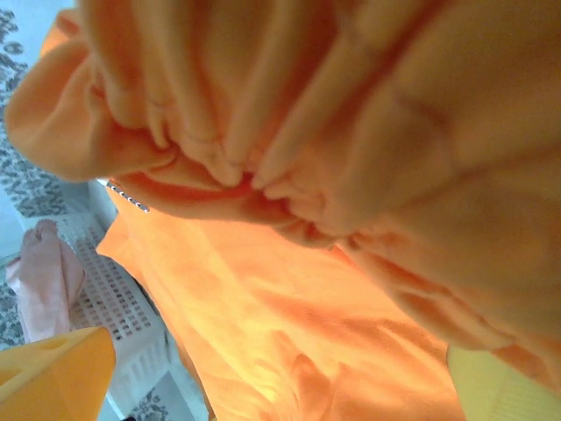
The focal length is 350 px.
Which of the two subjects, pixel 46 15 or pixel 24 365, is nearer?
pixel 24 365

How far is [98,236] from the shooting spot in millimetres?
587

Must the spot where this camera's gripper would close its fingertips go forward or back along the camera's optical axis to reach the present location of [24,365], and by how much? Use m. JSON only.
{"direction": "back", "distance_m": 0.023}

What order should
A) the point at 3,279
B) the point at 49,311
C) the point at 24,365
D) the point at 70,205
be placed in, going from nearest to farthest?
the point at 24,365 < the point at 49,311 < the point at 70,205 < the point at 3,279

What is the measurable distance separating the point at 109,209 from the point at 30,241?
0.108 metres

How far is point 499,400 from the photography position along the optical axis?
76mm

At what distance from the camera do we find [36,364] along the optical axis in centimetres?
7.0

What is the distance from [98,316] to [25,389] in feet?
1.575

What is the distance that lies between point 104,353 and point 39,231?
486 mm

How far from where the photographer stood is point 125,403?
51.1 cm

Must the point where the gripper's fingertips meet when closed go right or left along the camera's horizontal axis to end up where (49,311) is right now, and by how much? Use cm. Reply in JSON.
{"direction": "left", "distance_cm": 29.1}

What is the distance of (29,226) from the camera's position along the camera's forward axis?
56.3 centimetres

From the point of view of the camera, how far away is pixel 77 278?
462 millimetres

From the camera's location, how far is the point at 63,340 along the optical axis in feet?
0.269

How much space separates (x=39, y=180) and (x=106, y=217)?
0.111 metres

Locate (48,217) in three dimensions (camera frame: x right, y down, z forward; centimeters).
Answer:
(-39.2, 0.6, 57.6)

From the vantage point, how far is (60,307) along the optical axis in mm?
434

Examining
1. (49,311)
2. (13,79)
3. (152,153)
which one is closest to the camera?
(152,153)

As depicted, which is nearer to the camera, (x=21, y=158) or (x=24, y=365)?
(x=24, y=365)

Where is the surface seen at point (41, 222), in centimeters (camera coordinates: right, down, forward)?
(-34.4, 1.2, 49.1)

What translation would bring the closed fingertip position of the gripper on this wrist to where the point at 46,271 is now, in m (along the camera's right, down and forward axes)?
(-0.304, 0.039, 0.348)

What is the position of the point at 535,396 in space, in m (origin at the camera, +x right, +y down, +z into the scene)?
(0.049, 0.035, 0.066)

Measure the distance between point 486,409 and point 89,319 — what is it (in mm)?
509

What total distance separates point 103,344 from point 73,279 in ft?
1.439

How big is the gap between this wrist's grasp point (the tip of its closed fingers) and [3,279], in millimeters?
837

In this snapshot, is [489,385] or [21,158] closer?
[489,385]

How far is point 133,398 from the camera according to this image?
0.536 metres
